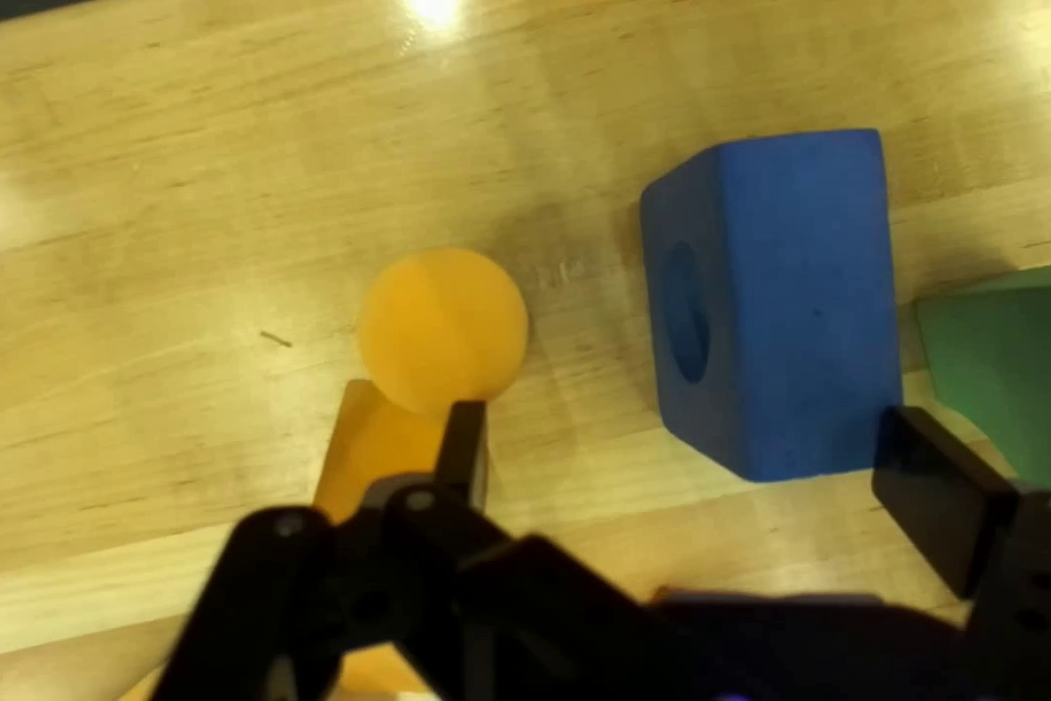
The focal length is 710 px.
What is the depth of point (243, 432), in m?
0.234
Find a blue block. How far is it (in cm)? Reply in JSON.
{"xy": [766, 215], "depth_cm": 15.3}
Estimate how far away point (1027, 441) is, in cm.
18.9
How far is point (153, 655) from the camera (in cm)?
23.7
